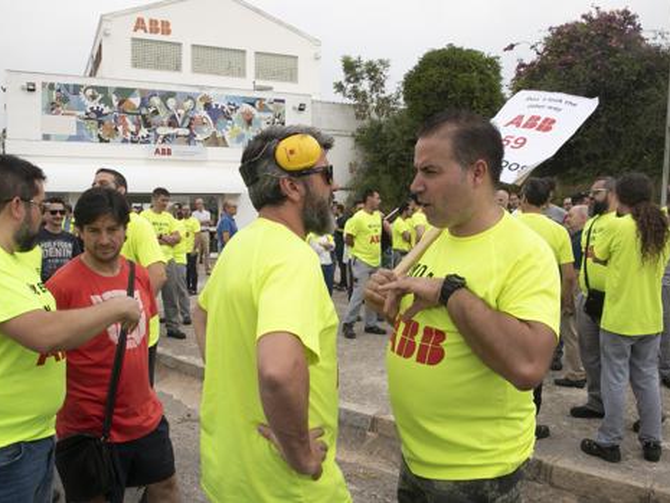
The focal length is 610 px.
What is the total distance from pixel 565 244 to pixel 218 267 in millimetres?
4110

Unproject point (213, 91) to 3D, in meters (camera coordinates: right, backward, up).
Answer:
(-5.13, -26.15, 6.79)

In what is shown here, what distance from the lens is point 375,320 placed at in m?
9.29

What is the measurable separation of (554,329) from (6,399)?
6.52 ft

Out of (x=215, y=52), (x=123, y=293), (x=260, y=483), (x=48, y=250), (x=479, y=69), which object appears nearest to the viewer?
(x=260, y=483)

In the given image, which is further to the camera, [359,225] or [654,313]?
[359,225]

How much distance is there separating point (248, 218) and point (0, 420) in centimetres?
2449

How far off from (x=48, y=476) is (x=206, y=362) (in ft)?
3.63

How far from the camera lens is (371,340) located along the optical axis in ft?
27.8

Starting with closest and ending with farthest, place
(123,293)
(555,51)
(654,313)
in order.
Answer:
(123,293), (654,313), (555,51)

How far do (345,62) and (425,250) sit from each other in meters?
31.5

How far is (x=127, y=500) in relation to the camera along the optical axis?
159 inches

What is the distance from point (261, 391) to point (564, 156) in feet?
72.5

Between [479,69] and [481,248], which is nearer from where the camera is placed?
[481,248]

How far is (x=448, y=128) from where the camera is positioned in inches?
83.1

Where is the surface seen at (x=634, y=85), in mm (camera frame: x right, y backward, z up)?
(9887, -20177, 5464)

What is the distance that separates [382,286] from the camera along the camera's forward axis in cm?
212

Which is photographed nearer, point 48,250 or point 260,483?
point 260,483

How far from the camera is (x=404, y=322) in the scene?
2.24 metres

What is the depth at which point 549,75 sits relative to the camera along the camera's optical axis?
838 inches

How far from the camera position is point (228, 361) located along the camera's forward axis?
1.88 meters

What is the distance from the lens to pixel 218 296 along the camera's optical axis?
191cm

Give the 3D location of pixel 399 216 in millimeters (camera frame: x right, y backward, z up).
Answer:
(1126, -10660, 600)
